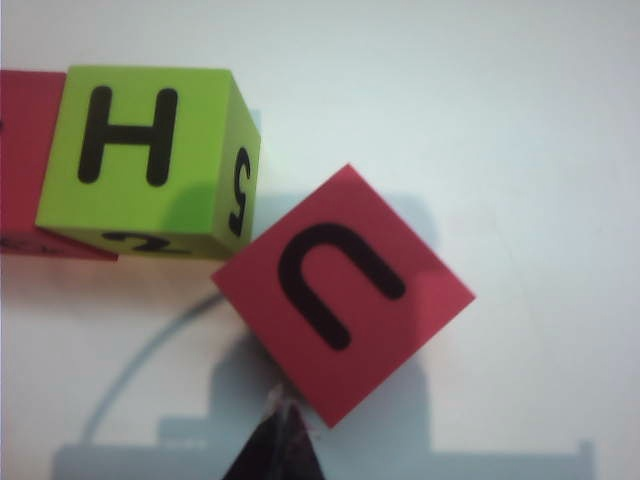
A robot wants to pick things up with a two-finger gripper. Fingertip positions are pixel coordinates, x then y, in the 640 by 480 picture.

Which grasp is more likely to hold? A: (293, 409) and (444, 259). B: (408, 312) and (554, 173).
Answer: A

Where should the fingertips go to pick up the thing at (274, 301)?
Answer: [[253, 374], [423, 225]]

